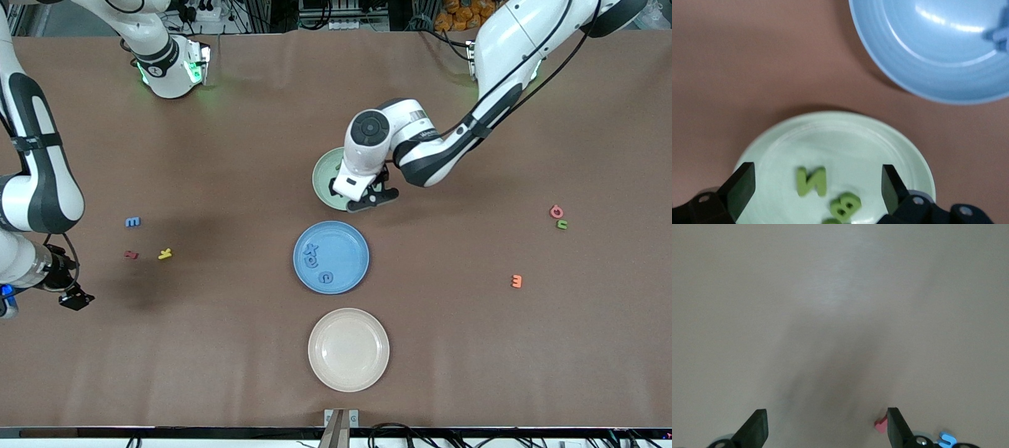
Prompt: From the jaws, how far left or right is the green plate at [836, 140]? [meters]
Response: Right by 0.014 m.

Prompt: The green plate at [836, 140] — how far ahead of the fingertips along the approach axis?
[1] 0.083 m
[2] 0.049 m
Response: [2]

